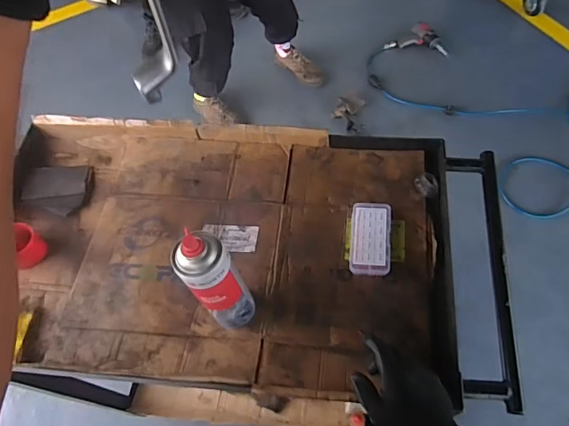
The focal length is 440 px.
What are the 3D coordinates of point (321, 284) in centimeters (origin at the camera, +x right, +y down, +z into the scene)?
(6.1, 11.8, 72.1)

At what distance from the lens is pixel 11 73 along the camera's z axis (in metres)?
0.18

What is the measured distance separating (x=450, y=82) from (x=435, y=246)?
153.7cm

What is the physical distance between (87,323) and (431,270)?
0.56 metres

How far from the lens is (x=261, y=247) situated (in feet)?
2.48

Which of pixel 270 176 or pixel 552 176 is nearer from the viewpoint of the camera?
pixel 270 176

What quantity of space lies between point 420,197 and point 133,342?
1.728 ft

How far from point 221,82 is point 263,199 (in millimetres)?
990

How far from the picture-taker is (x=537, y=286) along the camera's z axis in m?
1.51

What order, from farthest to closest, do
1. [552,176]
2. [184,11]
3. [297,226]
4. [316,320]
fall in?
[552,176] > [184,11] > [297,226] > [316,320]

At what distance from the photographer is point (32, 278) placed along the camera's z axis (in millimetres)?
789

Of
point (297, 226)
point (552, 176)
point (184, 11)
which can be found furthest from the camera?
point (552, 176)

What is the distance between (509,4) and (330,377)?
2.29 m

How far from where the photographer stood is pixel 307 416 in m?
1.31

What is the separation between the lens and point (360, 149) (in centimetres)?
82.3

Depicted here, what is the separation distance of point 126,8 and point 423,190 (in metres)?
2.33

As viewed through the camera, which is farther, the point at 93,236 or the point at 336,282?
the point at 93,236

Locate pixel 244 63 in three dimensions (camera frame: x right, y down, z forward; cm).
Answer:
(-18.3, -69.6, 208.2)

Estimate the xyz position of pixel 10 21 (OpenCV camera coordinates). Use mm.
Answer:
(-98, -69, 167)

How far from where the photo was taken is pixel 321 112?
1976mm

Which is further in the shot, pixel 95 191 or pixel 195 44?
pixel 195 44

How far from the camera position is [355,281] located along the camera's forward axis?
0.72 meters

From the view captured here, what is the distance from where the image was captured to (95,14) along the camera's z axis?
250.3 centimetres
